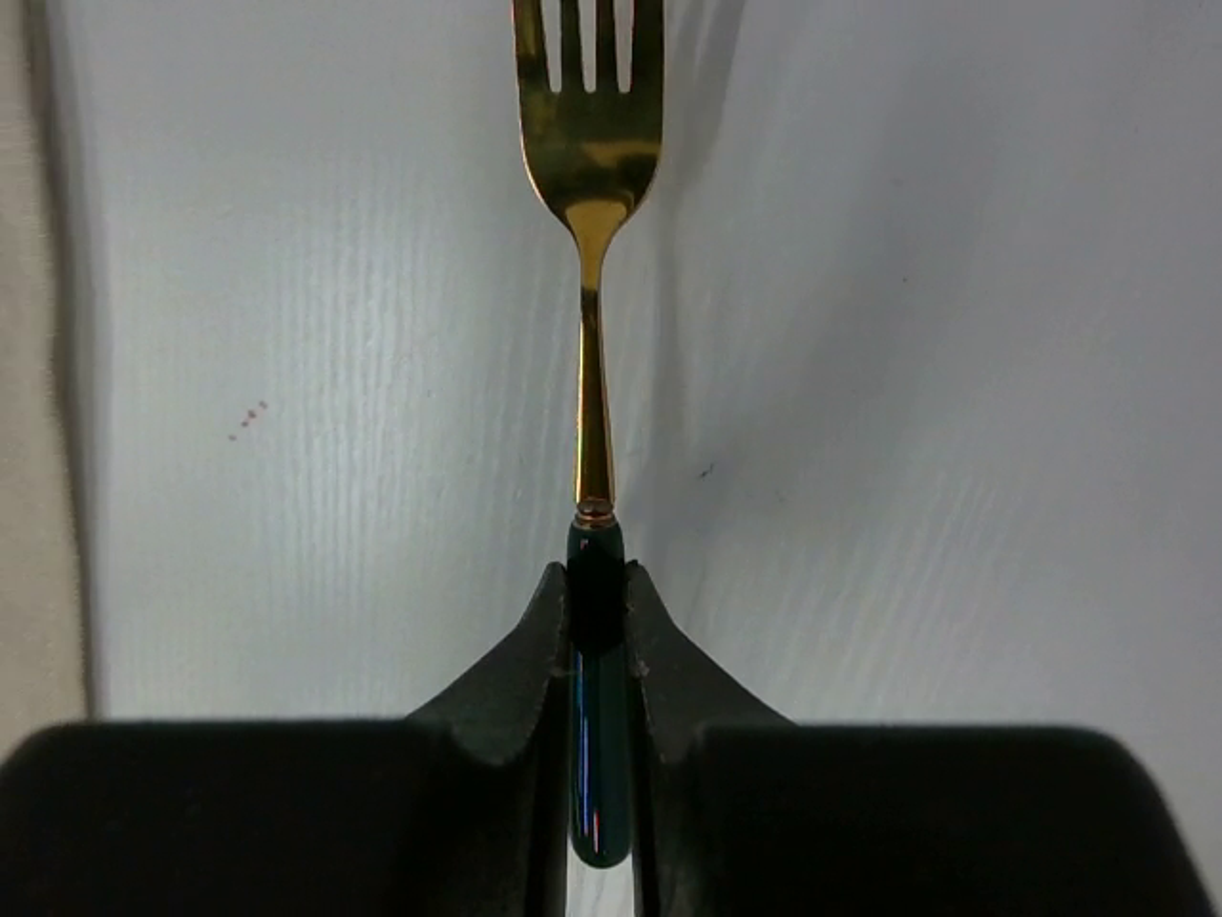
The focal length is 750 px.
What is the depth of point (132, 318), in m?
0.166
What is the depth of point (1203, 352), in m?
0.144
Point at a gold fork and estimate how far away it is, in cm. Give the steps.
Pixel: (592, 144)
Endpoints: (589, 92), (589, 528)
Span in pixels = 528 − 92 = 436 px
True span ≈ 7.6 cm
Depth = focal length × true span / span in pixels = 750 × 7.6 / 436 = 13.1 cm
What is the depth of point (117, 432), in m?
0.177
